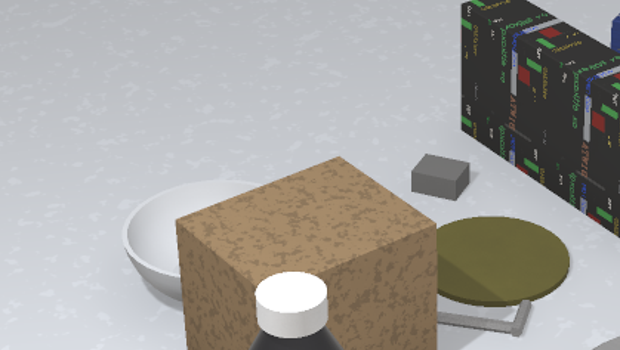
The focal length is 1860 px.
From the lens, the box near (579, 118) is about 1.115 meters away.
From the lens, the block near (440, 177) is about 1.159 meters away.
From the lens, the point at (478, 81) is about 1.200 meters away.
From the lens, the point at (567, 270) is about 1.086 meters away.
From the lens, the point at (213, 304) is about 0.977 meters away.
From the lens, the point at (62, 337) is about 1.055 meters away.
